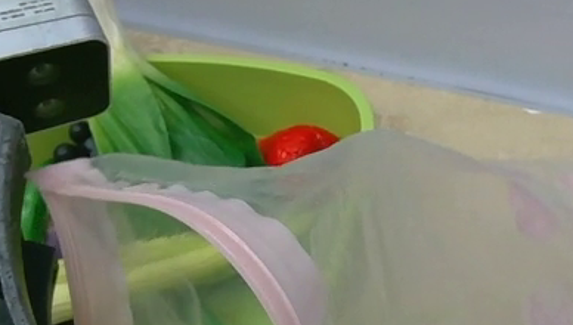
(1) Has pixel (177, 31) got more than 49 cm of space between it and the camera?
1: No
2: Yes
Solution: 2: Yes
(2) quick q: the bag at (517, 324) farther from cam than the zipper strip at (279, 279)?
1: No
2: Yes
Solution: 2: Yes
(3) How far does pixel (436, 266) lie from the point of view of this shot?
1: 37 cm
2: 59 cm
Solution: 1: 37 cm
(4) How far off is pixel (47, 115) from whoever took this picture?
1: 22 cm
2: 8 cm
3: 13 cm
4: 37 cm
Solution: 1: 22 cm
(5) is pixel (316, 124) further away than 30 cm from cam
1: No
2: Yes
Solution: 2: Yes
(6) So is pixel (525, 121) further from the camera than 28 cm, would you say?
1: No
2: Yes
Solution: 2: Yes
